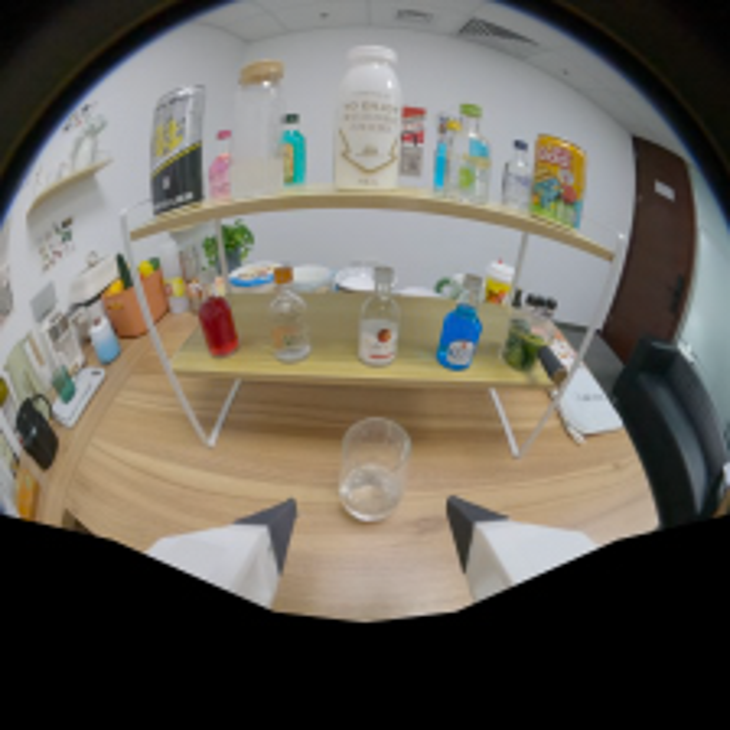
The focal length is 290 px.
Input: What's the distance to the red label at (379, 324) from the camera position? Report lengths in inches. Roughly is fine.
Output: I'd say 10in.
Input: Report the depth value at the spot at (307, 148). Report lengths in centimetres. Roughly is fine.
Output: It's roughly 147cm from the lens.
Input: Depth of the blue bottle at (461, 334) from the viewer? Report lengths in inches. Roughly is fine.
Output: The camera is 10in from the blue bottle at (461, 334).
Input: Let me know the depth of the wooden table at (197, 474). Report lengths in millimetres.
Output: About 338mm.
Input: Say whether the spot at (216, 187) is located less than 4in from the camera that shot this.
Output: no
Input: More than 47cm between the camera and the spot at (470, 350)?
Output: no
